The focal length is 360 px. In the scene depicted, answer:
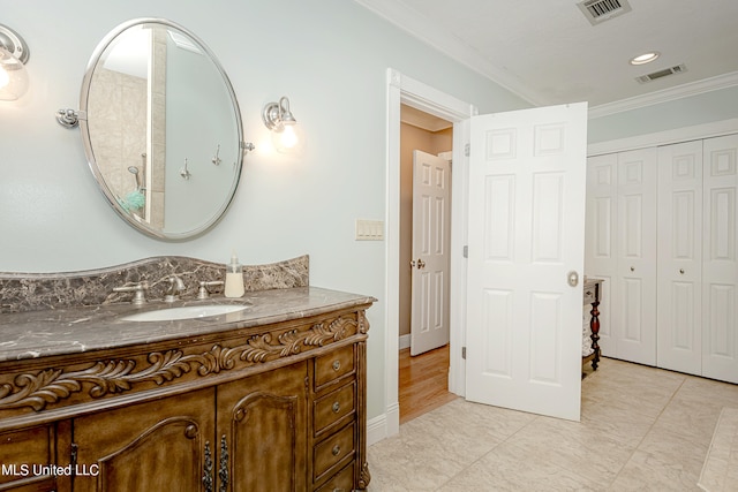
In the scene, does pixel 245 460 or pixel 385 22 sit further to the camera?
pixel 385 22

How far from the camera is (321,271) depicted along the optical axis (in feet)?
6.30

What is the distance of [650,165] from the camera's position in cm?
347

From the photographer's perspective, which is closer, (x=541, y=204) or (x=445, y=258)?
(x=541, y=204)

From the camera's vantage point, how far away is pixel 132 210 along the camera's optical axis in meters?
1.33

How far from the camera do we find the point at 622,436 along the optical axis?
2186 millimetres

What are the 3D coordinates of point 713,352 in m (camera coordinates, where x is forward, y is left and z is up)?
(3.13, -2.96, -0.91)

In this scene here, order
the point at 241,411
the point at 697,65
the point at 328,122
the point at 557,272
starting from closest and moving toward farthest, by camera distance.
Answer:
the point at 241,411
the point at 328,122
the point at 557,272
the point at 697,65

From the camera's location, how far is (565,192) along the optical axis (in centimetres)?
244

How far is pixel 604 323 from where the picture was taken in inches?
148

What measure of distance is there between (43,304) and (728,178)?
14.8 feet

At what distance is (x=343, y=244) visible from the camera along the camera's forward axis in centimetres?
202

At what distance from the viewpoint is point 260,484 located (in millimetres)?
1132

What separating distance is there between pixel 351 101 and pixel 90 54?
117 centimetres

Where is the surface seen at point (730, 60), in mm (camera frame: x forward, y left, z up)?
(2840, -2815, 1446)

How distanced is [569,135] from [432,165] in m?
1.71

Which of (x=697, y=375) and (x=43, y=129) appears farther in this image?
(x=697, y=375)

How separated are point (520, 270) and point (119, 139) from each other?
240 cm

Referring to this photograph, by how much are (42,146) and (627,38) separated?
11.0 feet

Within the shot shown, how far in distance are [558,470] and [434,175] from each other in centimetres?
291

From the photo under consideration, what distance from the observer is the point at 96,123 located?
4.13 ft

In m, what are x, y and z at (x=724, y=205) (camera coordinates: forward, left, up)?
(3.06, -2.99, 0.34)

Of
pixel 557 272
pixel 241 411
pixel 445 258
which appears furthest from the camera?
pixel 445 258
